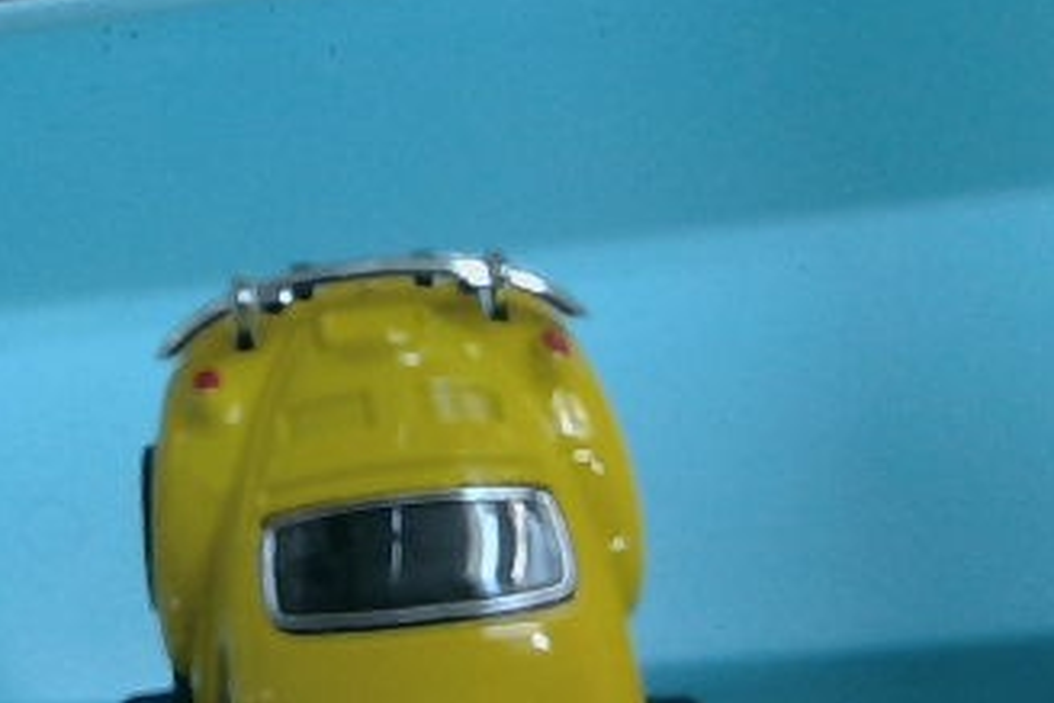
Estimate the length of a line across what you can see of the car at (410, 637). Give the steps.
True size ≈ 4.2 cm
Opposite edges: (168, 645), (627, 630)
Size in the image = √((627 - 168)² + (645 - 630)²) = 459 px
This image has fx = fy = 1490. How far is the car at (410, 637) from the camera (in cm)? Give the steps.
Depth = focal length · true size / size in the image = 1490 · 4.2 / 459 = 13.6 cm
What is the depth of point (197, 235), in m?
0.31
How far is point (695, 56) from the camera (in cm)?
29.3
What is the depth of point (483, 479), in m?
0.13
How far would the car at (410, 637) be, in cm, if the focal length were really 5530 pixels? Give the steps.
Depth = focal length · true size / size in the image = 5530 · 4.2 / 459 = 50.6 cm
